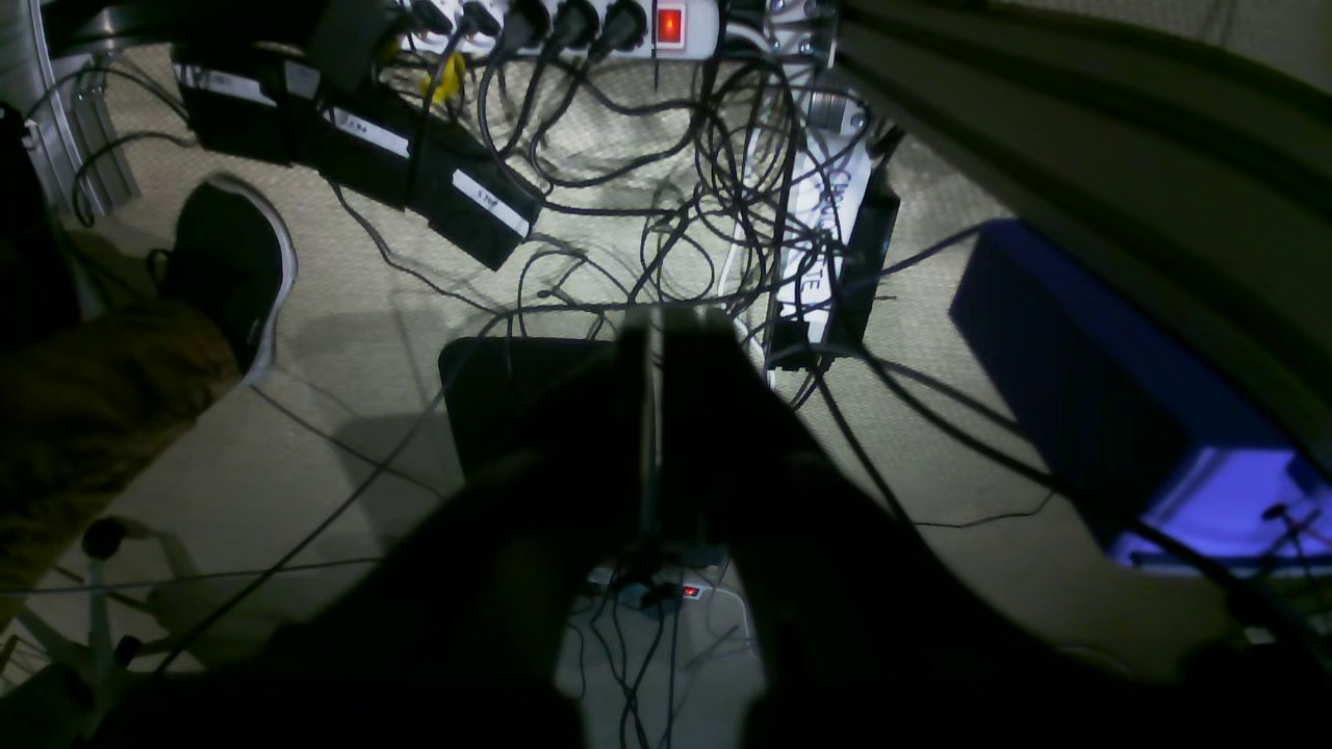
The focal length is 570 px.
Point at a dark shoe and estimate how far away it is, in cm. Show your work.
Position in the image: (233, 256)
Endpoints: (169, 261), (288, 293)
Size in pixels = √((288 - 169)² + (293 - 261)²) = 123 px
Real size ≈ 16.4 cm
Distance from the camera = focal length · real size / size in pixels = 570 · 16.4 / 123 = 76.0 cm
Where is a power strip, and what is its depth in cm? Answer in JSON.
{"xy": [668, 32], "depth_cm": 48.1}
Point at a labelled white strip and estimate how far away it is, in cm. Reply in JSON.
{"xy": [464, 183], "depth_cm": 61.8}
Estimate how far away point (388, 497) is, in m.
0.978
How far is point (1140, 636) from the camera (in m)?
1.087
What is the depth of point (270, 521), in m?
1.041
